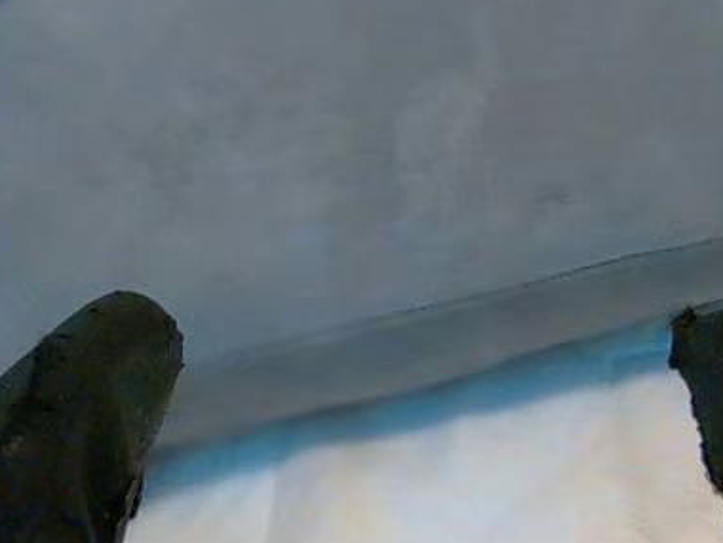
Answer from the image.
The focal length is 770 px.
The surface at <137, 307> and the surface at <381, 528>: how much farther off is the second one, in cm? 13.7 cm
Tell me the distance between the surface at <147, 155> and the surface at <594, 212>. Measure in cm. 12.4 cm
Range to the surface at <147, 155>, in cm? 21.8 cm
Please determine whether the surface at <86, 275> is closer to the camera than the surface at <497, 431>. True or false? true
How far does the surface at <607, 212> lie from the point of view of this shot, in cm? 20.8 cm
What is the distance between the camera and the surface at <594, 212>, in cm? 20.8 cm
